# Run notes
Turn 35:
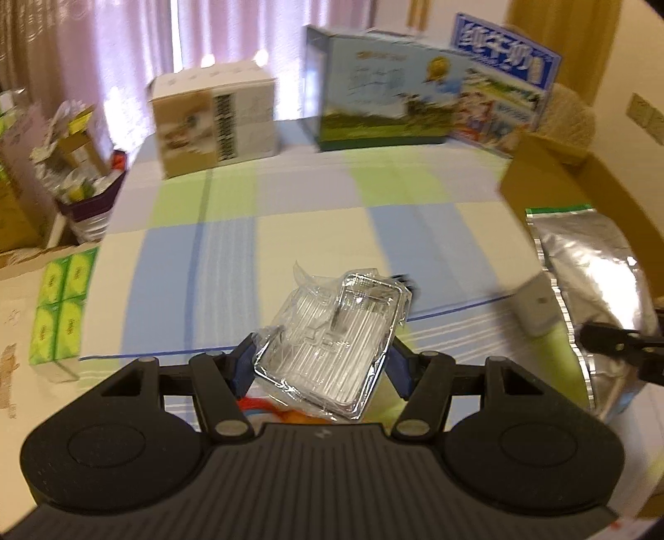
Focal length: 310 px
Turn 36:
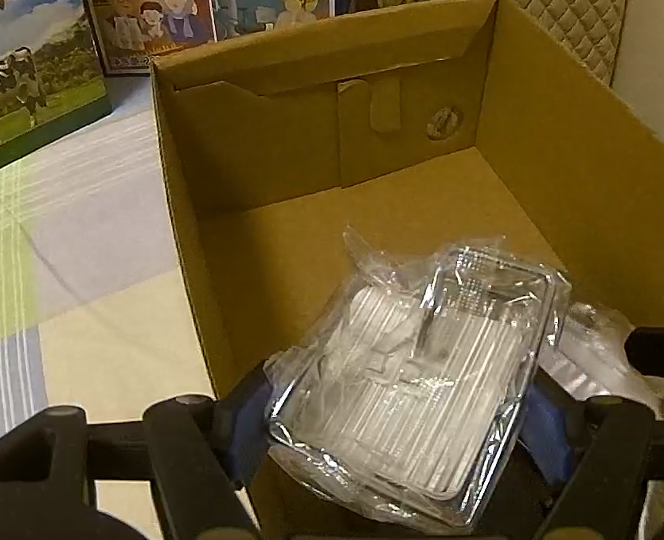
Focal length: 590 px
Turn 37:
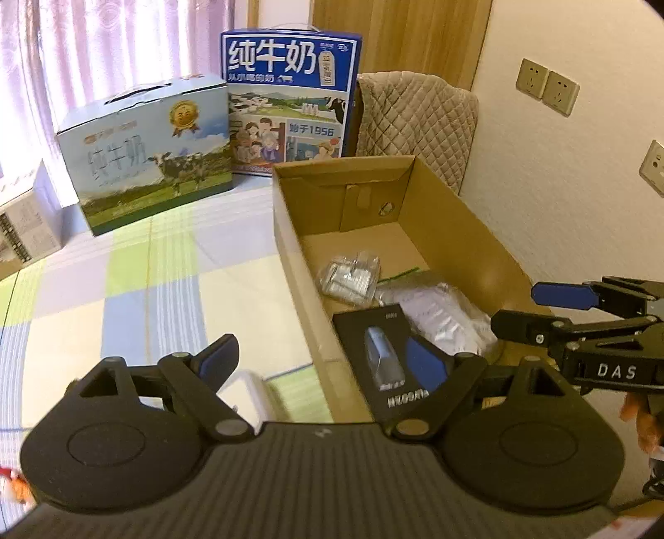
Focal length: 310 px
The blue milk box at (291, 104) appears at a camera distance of forty-six centimetres.
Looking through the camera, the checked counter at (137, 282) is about thirty-seven centimetres away.
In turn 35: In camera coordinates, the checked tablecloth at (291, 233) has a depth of thirty-seven centimetres.
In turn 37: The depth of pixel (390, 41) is fifty-three centimetres.
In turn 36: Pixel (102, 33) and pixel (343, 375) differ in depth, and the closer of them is pixel (343, 375).
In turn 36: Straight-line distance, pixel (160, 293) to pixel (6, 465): twenty-eight centimetres.
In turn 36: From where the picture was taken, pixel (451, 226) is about thirty-eight centimetres away.
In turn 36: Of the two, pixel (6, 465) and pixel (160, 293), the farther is pixel (160, 293).
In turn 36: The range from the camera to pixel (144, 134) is forty-five centimetres.
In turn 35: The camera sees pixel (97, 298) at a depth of twenty-eight centimetres.
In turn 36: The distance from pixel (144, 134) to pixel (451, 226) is twenty-five centimetres.
